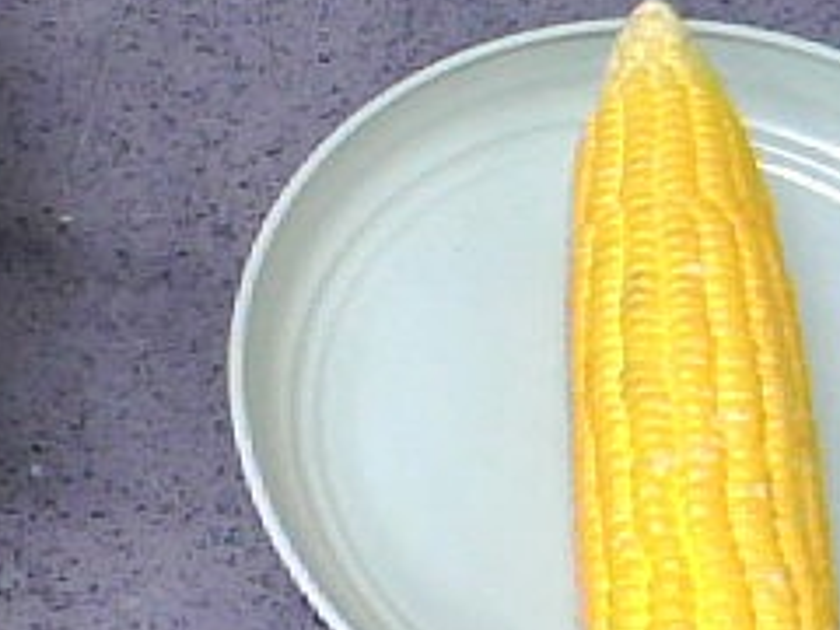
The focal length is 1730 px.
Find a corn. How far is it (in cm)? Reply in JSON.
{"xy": [701, 516], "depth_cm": 32.9}
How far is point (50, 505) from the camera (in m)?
0.40
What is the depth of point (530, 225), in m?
0.41
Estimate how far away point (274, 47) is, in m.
0.46
